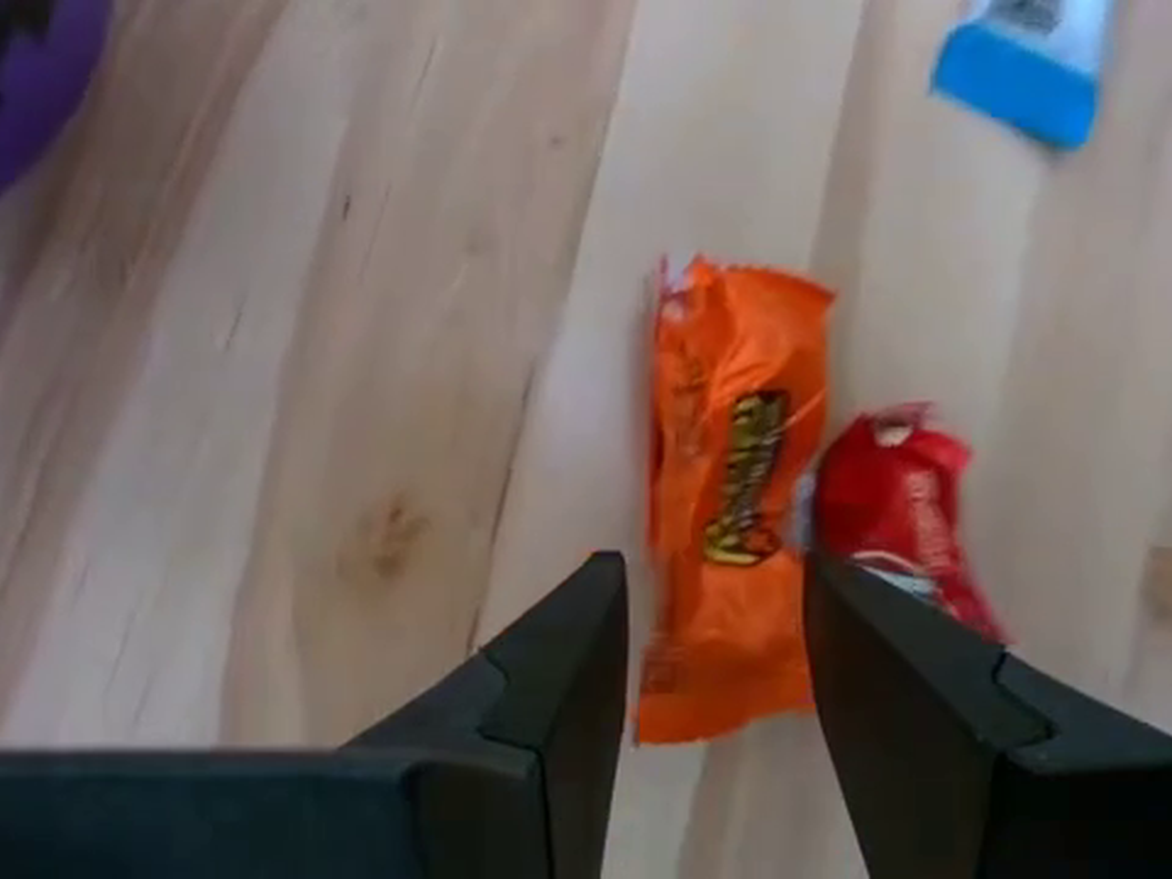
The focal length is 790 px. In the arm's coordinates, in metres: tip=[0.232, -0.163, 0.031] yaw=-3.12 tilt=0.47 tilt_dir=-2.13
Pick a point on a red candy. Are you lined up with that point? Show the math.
Red candy: pixel (897, 501)
Where the gripper would land: (684, 571)
Offset right in the picture ≈ 0.036 m
Offset up in the picture ≈ 0.010 m
Picture right, in the arm's axes = (cos(yaw), sin(yaw)) = (cos(-3.12), sin(-3.12)) = (-1.000, -0.022)
Picture up, in the arm's axes = (-sin(yaw), cos(yaw)) = (0.022, -1.000)
Move = offset right × picture right + offset up × picture up = 0.036 × (-1.000, -0.022) + 0.010 × (0.022, -1.000) = (-0.036, -0.011) m
Target = tip + move = (0.232, -0.163) + (-0.036, -0.011) = (0.196, -0.174) m
Length of the move = √((-0.036)² + (-0.011)²) = 0.038 m
Lined up (within 0.02 m)? 0.038 ≥ 0.02, so no
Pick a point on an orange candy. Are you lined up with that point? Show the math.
Orange candy: pixel (733, 538)
Where the gripper would land: (684, 571)
Offset right in the picture ≈ 0.008 m
Offset up in the picture ≈ 0.005 m
Picture right, in the arm's axes = (cos(yaw), sin(yaw)) = (cos(-3.12), sin(-3.12)) = (-1.000, -0.022)
Picture up, in the arm's axes = (-sin(yaw), cos(yaw)) = (0.022, -1.000)
Move = offset right × picture right + offset up × picture up = 0.008 × (-1.000, -0.022) + 0.005 × (0.022, -1.000) = (-0.008, -0.005) m
Target = tip + move = (0.232, -0.163) + (-0.008, -0.005) = (0.224, -0.168) m
Length of the move = √((-0.008)² + (-0.005)²) = 0.009 m
Lined up (within 0.02 m)? 0.009 < 0.02, so yes
